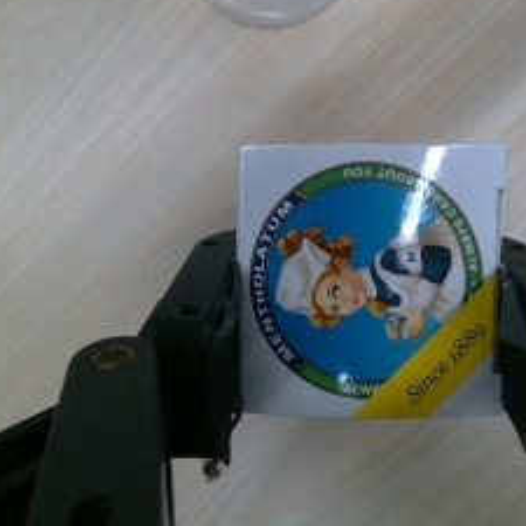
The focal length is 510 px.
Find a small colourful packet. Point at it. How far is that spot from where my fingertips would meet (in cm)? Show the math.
Where the fingertips would meet: at (359, 279), depth: about 11.4 cm
Small colourful packet: at (368, 225), depth: about 8.8 cm
Ahead = object depth - fingertip depth = 8.8 - 11.4 = -2.6 cm
Right of the fingertips: about -0.1 cm
Down from the fingertips: about -1.1 cm
Distance = sqrt(ahead^2 + right^2 + down^2) = sqrt((-2.6)^2 + (-0.1)^2 + (-1.1)^2) = 2.8 cm
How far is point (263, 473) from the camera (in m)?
0.17
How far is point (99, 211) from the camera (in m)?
0.17
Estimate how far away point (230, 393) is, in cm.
8.5
